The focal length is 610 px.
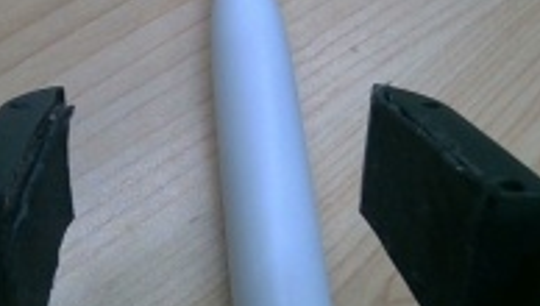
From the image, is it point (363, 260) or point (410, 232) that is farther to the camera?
point (363, 260)

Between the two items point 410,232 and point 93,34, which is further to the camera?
point 93,34

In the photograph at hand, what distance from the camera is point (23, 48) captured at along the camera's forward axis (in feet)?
0.600

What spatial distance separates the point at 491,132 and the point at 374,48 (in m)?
0.045

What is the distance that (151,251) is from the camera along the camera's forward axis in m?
0.173

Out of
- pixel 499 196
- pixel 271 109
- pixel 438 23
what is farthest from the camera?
pixel 438 23

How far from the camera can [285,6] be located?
0.209m

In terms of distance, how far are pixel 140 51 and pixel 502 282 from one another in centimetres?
14.0

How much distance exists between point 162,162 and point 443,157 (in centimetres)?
11.2

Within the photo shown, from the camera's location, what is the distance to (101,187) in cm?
17.5

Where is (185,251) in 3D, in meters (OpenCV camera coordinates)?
(-0.025, 0.028, 0.175)

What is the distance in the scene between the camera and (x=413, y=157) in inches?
3.58

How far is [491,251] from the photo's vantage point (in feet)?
0.257

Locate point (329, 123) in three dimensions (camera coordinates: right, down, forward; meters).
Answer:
(0.018, -0.010, 0.199)

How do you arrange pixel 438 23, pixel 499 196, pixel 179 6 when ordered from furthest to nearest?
pixel 438 23
pixel 179 6
pixel 499 196

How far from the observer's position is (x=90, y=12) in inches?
7.57

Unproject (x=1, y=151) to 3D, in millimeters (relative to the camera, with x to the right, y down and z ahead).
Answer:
(-35, 0, 75)

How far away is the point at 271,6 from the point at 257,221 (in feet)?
0.228

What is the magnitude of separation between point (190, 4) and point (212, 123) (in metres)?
0.044

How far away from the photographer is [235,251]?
0.168m

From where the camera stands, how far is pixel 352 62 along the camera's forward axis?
208mm

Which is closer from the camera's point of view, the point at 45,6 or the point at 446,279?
the point at 446,279
